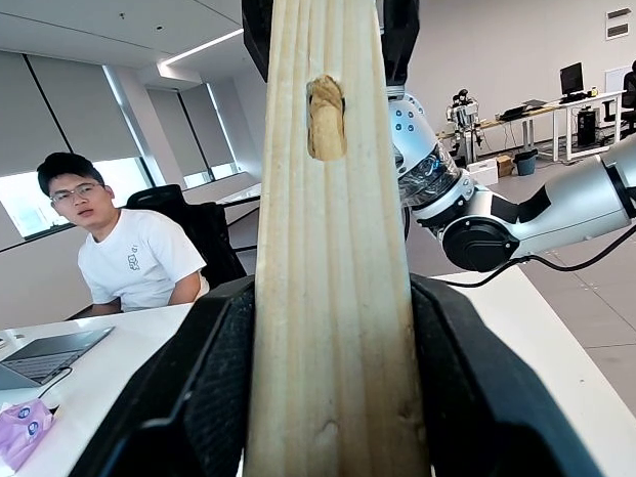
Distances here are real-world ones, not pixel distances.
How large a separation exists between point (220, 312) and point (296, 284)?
0.78 inches

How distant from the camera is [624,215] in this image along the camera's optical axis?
0.832 ft

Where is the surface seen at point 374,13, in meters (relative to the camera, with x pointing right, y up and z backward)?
(0.020, 0.079, -0.116)

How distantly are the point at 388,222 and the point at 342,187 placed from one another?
1.6 cm

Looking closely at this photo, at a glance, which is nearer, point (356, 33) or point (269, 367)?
point (269, 367)

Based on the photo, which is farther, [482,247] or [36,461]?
[36,461]

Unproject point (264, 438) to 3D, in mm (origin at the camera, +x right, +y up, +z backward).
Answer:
(-11, -43, -64)

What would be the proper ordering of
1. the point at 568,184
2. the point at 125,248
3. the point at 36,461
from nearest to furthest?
the point at 568,184, the point at 36,461, the point at 125,248

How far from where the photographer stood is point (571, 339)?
1.467ft

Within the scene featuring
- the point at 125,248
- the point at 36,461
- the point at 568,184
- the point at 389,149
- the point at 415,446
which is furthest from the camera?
the point at 125,248

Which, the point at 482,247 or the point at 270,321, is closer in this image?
the point at 270,321

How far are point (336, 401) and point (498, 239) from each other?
0.295 m

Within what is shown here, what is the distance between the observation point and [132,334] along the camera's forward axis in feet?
2.859

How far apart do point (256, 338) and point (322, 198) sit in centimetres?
4.1

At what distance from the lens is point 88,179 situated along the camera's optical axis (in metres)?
1.092

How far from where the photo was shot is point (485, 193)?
1.050 feet

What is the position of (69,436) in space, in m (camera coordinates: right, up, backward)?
(-0.439, -0.350, -0.534)

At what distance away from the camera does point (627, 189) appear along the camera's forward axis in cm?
24.7

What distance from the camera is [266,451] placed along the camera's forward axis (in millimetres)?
63

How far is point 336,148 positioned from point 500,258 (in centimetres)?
28.7

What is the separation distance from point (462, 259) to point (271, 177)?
0.289 m

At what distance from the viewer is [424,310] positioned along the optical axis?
7.0 cm

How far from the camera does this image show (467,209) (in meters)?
0.314
